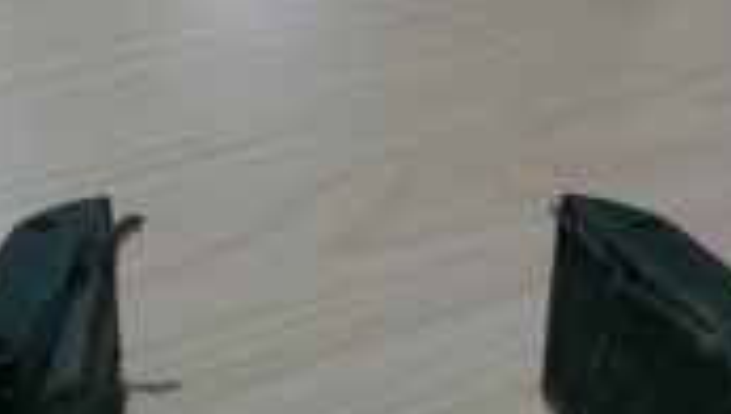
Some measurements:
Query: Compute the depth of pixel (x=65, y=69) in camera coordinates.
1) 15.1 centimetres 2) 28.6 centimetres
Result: 2
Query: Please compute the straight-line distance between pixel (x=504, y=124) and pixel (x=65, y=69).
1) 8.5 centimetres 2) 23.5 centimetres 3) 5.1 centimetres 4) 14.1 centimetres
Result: 4
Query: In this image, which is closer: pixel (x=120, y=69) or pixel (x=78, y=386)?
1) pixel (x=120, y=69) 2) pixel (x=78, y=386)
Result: 2
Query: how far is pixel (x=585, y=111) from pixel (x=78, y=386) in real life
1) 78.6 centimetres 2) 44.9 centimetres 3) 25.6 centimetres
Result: 3
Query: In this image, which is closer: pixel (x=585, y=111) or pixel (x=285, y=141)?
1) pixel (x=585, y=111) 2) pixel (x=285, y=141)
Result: 2
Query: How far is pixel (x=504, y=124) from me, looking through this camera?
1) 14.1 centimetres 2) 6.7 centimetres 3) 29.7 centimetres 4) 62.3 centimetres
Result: 3
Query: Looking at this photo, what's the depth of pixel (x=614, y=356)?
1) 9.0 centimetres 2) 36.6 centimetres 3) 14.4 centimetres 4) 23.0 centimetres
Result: 1
